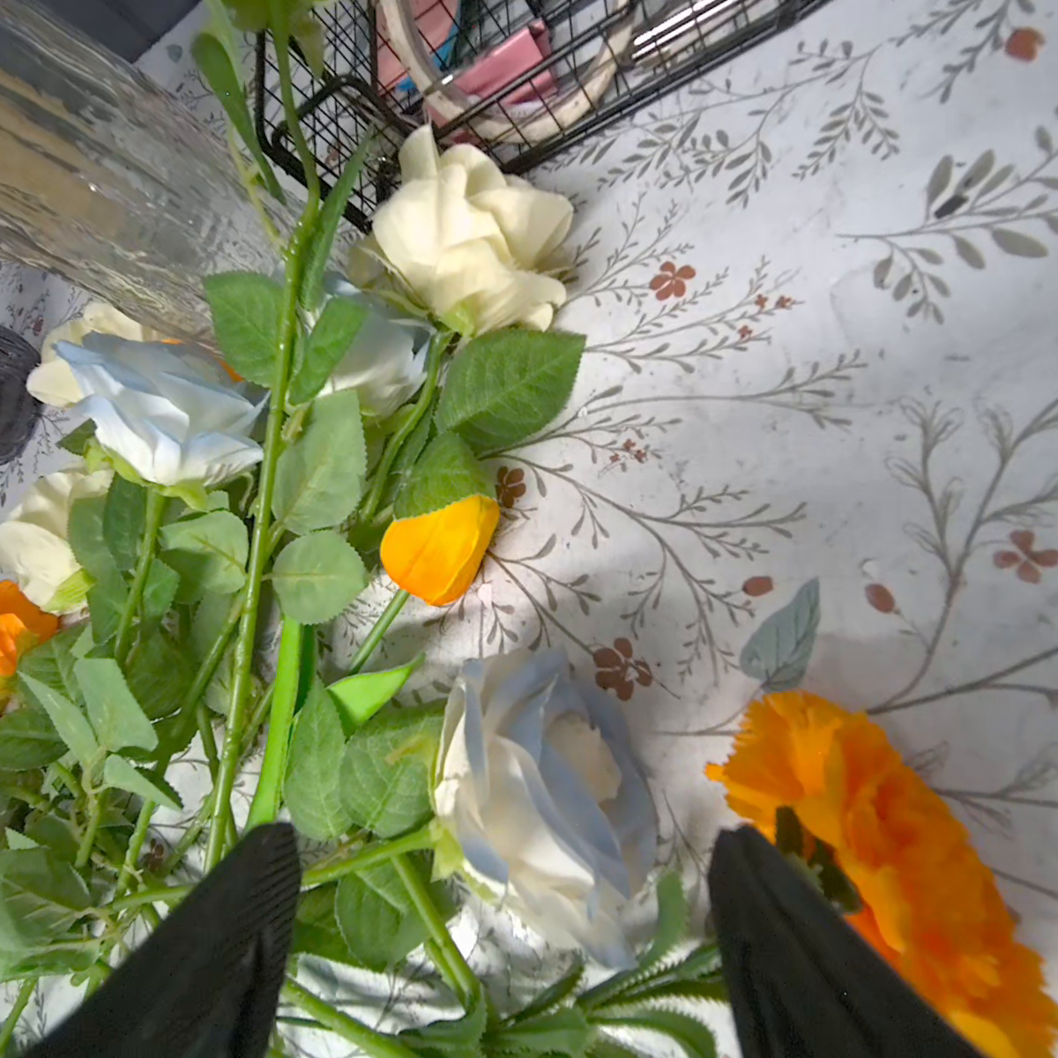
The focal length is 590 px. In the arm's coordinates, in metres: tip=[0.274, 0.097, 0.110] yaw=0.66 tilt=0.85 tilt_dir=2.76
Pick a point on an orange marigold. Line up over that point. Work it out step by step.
Orange marigold: pixel (880, 826)
Spot straight below the gripper: (679, 772)
Gap right in the picture: about 0.052 m
Gap up in the picture: about 0.000 m
Picture right, in the arm's axes = (cos(yaw), sin(yaw)) = (cos(0.66), sin(0.66)) = (0.790, 0.613)
Picture up, in the arm's axes = (-sin(yaw), cos(yaw)) = (-0.613, 0.790)
Move = gap right * picture right + gap up * picture up = 0.052 * (0.790, 0.613) + 0.000 * (-0.613, 0.790) = (0.041, 0.032) m
New position = tip + move = (0.274, 0.097) + (0.041, 0.032) = (0.315, 0.129) m
Length of the move = sqrt(0.041^2 + 0.032^2) = 0.052 m
Already lined up (within 0.02 m)? 0.052 >= 0.02, so no
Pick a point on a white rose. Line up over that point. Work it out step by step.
White rose: pixel (538, 778)
Spot straight below the gripper: (679, 772)
Gap right in the picture: about -0.021 m
Gap up in the picture: about 0.004 m
Picture right, in the arm's axes = (cos(yaw), sin(yaw)) = (cos(0.66), sin(0.66)) = (0.790, 0.613)
Picture up, in the arm's axes = (-sin(yaw), cos(yaw)) = (-0.613, 0.790)
Move = gap right * picture right + gap up * picture up = -0.021 * (0.790, 0.613) + 0.004 * (-0.613, 0.790) = (-0.019, -0.010) m
New position = tip + move = (0.274, 0.097) + (-0.019, -0.010) = (0.255, 0.087) m
Length of the move = sqrt((-0.019)^2 + (-0.010)^2) = 0.021 m
Already lined up (within 0.02 m)? 0.021 >= 0.02, so no
